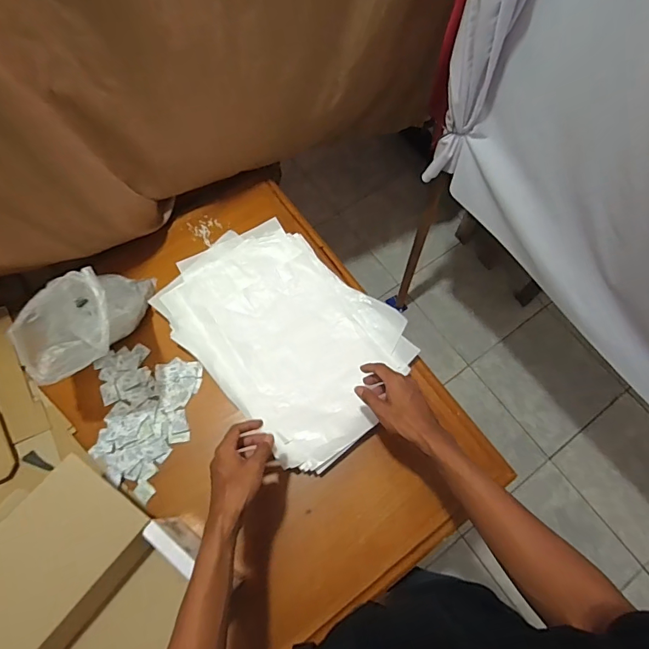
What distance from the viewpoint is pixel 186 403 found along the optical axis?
0.749 m

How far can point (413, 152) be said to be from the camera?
5.199 feet

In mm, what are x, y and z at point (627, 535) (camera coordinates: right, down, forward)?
(938, 653, 1333)

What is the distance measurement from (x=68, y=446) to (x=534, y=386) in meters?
1.397

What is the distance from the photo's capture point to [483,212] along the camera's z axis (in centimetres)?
90.9

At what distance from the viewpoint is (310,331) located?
782 millimetres

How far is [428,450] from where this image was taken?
21.06 inches

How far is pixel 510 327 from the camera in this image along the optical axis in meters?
1.660

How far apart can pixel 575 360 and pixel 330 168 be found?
3.801 ft

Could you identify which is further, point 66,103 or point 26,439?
point 26,439

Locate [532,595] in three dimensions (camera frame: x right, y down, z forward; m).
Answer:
(0.210, 0.274, 0.435)

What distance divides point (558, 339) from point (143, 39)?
1538mm

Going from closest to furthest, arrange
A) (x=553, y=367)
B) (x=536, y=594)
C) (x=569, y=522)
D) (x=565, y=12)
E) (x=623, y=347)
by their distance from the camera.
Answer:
1. (x=536, y=594)
2. (x=565, y=12)
3. (x=623, y=347)
4. (x=569, y=522)
5. (x=553, y=367)

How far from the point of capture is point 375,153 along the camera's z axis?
5.401 ft

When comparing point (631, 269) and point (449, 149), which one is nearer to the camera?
point (631, 269)

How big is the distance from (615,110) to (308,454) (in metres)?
0.679

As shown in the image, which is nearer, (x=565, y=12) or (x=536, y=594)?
(x=536, y=594)

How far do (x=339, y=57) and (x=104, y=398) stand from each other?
711 mm

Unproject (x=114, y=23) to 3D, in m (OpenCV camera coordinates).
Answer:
(-0.246, -0.353, 0.504)

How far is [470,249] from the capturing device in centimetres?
169.9

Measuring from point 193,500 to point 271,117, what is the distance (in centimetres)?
67.6

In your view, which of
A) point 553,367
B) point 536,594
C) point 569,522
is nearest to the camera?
point 536,594

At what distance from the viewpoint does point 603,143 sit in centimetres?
66.1
